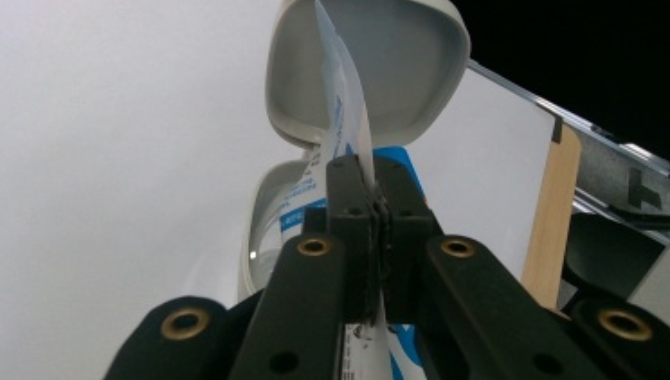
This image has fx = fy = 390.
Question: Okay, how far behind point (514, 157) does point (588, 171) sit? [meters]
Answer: It's 1.032 m farther away.

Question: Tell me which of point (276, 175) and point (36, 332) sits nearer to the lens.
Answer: Point (276, 175) is closer to the camera.

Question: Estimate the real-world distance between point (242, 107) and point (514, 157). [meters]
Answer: Somewhere around 0.253 m.

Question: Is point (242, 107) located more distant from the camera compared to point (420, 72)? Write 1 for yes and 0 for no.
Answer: 1

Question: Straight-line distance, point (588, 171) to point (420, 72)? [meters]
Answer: 1.522 m or so.

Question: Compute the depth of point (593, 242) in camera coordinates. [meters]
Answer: Somewhere near 0.391 m.

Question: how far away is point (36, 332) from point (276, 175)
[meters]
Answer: Estimated: 0.160 m.

